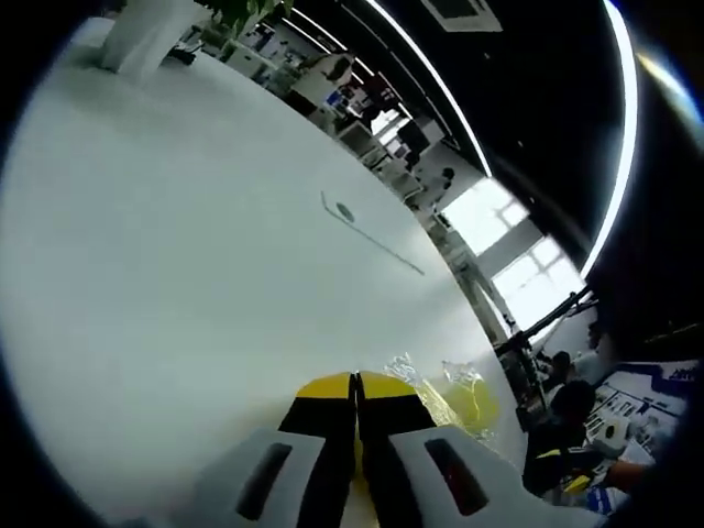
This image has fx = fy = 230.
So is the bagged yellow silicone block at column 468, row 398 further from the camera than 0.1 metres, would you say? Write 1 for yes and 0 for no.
1

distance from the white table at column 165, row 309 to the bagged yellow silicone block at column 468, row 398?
0.29 metres

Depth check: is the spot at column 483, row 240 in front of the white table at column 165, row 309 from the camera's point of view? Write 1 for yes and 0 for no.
0

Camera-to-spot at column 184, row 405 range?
0.07 metres

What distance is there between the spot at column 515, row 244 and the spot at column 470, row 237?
1.12 metres

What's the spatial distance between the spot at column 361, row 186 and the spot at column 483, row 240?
5.08 metres

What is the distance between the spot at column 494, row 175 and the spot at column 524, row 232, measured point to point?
1.74 metres

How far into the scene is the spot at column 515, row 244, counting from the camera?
4.29 metres

